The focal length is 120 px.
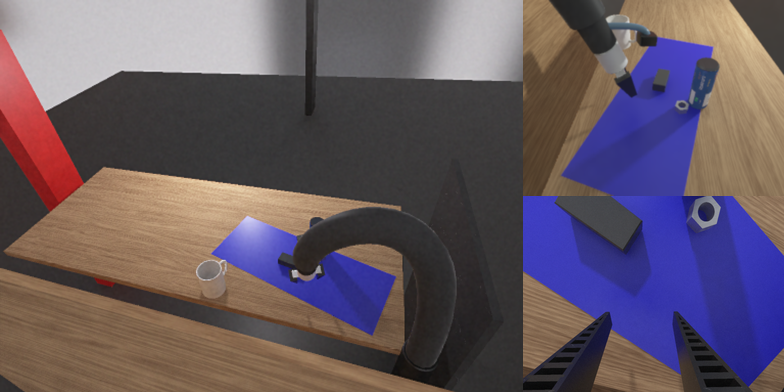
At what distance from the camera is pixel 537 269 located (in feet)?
0.47

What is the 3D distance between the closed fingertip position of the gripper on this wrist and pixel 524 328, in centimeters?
16.0

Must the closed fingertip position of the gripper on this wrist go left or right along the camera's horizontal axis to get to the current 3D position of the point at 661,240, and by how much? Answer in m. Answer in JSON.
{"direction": "right", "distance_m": 0.021}

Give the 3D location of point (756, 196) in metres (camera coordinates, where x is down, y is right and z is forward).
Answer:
(-0.131, 0.140, 0.161)

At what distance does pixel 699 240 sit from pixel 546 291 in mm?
209

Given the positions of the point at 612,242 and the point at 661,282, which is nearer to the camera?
the point at 612,242

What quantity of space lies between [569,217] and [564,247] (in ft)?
0.11

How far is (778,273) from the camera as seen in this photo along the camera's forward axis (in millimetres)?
181

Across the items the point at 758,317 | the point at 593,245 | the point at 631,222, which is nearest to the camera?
the point at 631,222

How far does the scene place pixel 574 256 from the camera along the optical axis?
14.6 cm

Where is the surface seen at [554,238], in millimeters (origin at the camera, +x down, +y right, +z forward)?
(-65, -117, 141)

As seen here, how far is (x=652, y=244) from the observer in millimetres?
154

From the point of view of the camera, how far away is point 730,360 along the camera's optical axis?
19.7 centimetres

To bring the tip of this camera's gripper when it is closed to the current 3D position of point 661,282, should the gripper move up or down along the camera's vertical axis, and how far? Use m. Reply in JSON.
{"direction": "up", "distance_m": 0.041}

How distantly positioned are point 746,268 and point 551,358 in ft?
0.77

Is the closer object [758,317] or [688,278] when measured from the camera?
[688,278]

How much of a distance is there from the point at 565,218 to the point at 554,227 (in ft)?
0.05

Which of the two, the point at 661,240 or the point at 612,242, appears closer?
the point at 612,242

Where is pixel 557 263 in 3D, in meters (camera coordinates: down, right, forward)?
(-0.038, -0.118, 0.145)

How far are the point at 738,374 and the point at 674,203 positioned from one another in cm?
28.3

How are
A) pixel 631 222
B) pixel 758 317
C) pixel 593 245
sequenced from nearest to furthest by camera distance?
pixel 631 222, pixel 593 245, pixel 758 317

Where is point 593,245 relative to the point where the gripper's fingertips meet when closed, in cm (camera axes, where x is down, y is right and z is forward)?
(-8.4, -6.3, 2.5)

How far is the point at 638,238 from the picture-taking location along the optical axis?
15.1 centimetres

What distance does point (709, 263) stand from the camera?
0.547 feet

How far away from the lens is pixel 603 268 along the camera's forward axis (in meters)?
0.15

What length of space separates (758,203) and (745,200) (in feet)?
0.07

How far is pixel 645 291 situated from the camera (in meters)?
0.16
